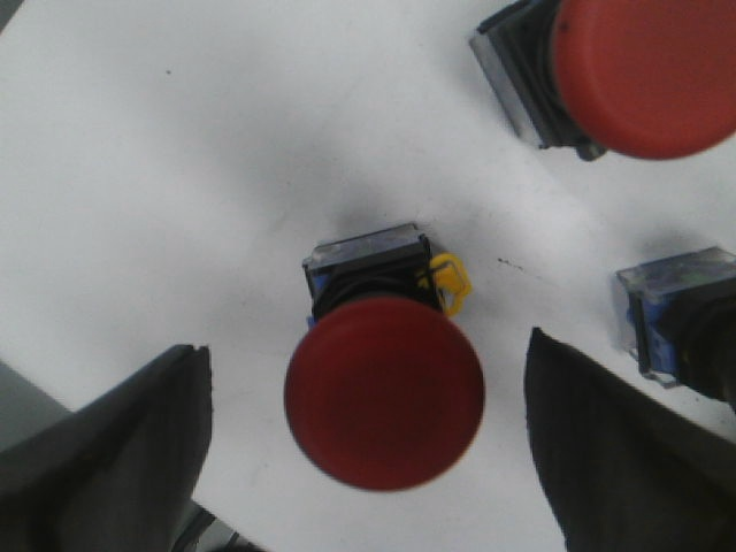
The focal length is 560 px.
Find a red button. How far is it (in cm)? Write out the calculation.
Position in the image: (384, 393)
Endpoints: (285, 393), (483, 393)
Span in pixels = 483 - 285 = 198 px
True span ≈ 3.8 cm
Distance from the camera = focal length · true span / span in pixels = 560 · 3.8 / 198 = 10.7 cm
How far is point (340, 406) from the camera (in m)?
0.107
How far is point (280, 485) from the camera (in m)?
0.198
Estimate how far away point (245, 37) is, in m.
0.163
